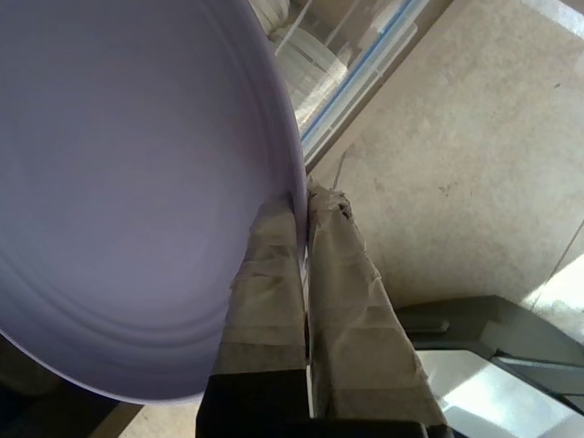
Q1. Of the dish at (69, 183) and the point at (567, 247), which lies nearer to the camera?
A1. the dish at (69, 183)

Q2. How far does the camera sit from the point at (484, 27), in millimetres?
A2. 578 mm or so.

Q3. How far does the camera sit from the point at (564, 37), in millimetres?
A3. It's roughly 556 mm from the lens.

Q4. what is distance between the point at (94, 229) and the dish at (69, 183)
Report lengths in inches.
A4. Roughly 0.9 in in a straight line.

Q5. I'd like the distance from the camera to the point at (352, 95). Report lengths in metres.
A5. The point at (352, 95) sits about 0.355 m away.

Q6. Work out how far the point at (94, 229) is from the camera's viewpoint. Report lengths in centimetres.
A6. 18.0 cm from the camera.

